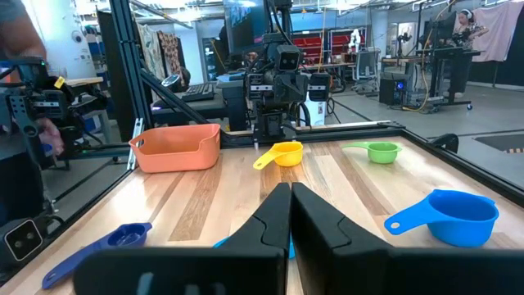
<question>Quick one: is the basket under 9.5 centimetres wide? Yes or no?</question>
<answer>No</answer>
